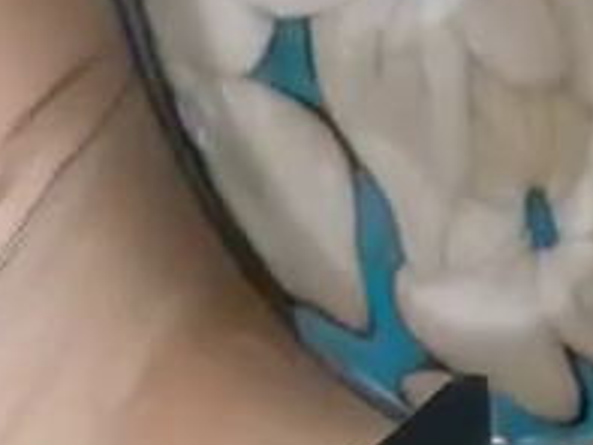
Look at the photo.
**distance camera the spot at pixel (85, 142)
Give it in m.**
~0.174 m

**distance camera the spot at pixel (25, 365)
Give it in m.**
~0.160 m

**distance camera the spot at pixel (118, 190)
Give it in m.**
~0.177 m

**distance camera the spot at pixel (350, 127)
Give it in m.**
~0.218 m

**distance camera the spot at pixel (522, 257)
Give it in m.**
~0.252 m

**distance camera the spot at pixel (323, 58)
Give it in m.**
~0.216 m

